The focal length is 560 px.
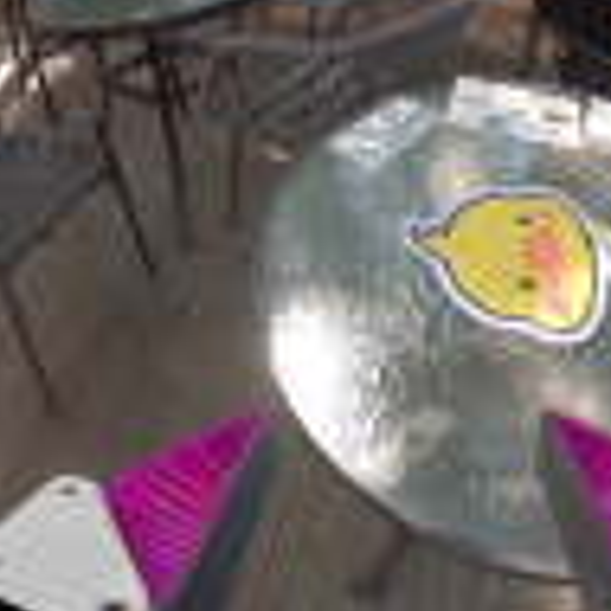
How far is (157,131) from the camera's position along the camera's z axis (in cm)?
202.6

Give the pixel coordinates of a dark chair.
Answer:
[607, 41]

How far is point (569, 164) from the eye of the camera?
70.6cm

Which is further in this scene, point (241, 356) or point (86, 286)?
point (86, 286)

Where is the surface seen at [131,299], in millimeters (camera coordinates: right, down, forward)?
(-487, -5, 1525)

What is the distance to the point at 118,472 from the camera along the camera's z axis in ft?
3.935

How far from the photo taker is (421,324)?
54.9 centimetres

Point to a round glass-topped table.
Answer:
(459, 395)

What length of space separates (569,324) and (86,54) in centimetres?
272.4

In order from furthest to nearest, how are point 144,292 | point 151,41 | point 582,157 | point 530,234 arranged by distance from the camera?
point 144,292
point 151,41
point 582,157
point 530,234

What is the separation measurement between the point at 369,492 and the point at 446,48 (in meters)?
0.977

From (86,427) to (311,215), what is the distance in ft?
3.024

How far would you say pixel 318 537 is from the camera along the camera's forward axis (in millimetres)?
1117

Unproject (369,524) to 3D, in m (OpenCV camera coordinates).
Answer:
(0.117, 0.465, 1.121)

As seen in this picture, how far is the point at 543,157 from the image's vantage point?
2.342 ft

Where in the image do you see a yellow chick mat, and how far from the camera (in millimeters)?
(530, 234), 618 millimeters

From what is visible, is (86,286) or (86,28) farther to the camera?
(86,286)

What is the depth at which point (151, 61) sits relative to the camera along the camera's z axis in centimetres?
130.5

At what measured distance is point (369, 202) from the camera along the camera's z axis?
2.183 feet

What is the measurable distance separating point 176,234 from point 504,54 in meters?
1.800
